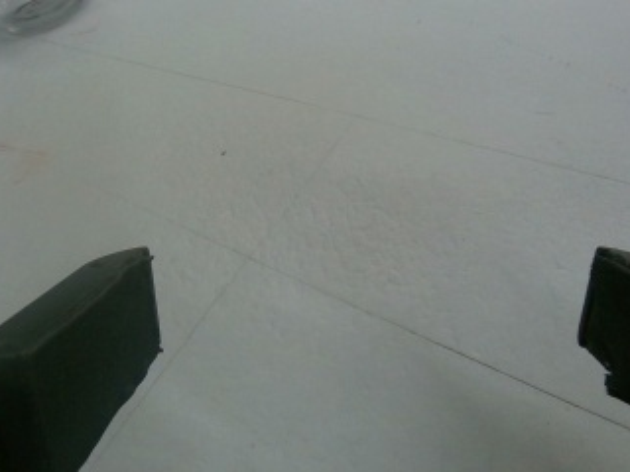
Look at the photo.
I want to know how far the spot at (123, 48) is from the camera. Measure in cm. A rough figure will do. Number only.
30

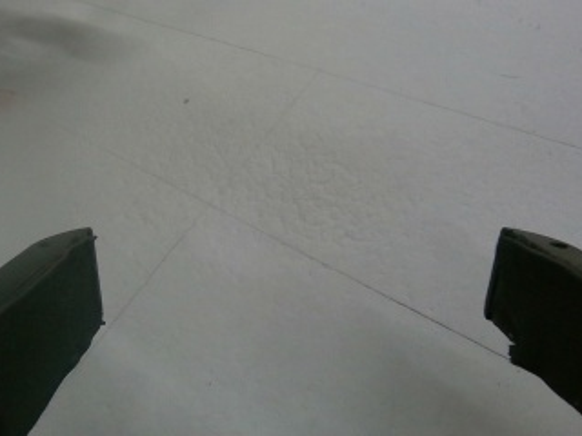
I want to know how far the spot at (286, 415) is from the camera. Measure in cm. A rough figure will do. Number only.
12

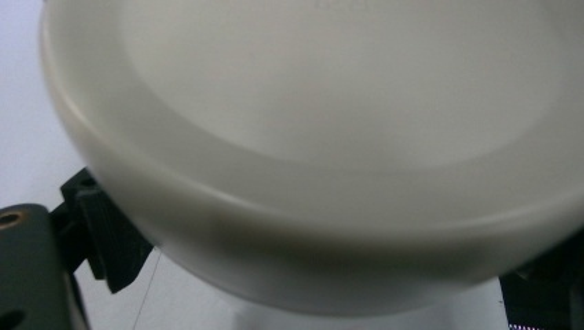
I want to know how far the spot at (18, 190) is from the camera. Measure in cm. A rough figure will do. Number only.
18

